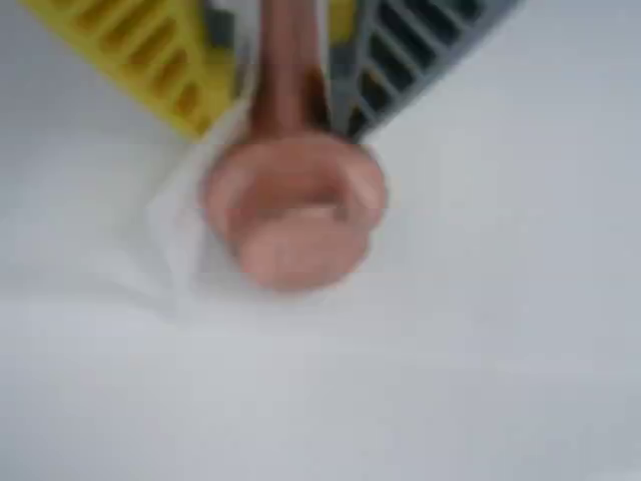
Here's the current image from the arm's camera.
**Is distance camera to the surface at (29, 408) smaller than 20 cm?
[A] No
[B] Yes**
B

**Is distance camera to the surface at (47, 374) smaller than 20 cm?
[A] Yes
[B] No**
A

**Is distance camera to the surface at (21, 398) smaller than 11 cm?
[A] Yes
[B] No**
B

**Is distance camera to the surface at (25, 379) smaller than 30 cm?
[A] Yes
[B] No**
A

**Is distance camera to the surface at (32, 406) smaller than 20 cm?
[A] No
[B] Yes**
B

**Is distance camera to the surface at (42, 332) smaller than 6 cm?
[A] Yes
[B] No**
B

